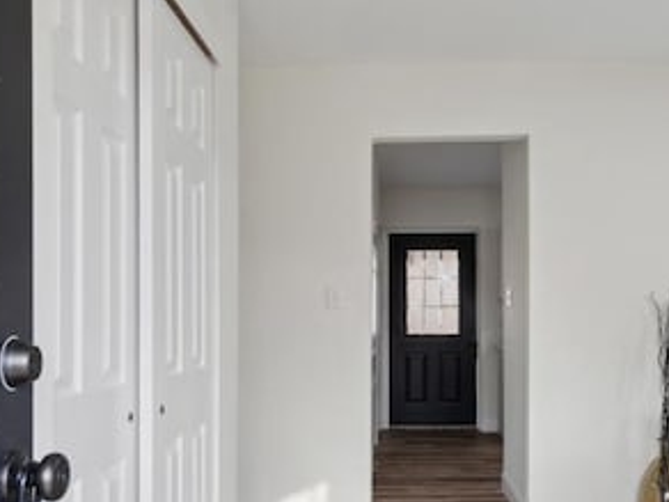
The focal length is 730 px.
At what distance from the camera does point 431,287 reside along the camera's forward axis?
24.3 ft

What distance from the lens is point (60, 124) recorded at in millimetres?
1439

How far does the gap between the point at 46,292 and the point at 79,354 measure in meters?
0.27

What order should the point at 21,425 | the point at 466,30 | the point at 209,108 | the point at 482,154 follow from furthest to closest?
the point at 482,154, the point at 466,30, the point at 209,108, the point at 21,425

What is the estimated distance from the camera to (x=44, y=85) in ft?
3.85

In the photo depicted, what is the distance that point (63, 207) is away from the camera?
1443 millimetres

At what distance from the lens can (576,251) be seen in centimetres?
356

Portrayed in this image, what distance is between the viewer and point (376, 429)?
22.3 feet

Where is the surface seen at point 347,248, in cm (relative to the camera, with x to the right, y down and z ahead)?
(8, 0, 372)

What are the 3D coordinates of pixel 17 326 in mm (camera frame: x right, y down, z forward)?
(-335, 86, 839)

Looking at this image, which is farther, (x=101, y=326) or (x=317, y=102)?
(x=317, y=102)

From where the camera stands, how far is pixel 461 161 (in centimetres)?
597

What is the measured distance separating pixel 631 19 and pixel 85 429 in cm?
276

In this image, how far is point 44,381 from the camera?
1.20 m

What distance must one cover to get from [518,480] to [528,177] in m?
1.66

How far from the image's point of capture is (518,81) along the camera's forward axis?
3686 millimetres

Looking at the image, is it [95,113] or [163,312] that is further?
[163,312]

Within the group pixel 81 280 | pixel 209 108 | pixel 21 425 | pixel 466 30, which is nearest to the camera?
pixel 21 425

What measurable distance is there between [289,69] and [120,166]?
7.40 feet

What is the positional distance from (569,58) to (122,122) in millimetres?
2546

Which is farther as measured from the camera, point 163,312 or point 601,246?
point 601,246

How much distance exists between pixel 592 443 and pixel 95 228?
2749 millimetres

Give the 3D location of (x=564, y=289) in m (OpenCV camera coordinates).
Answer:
(1.17, 0.19, 3.55)
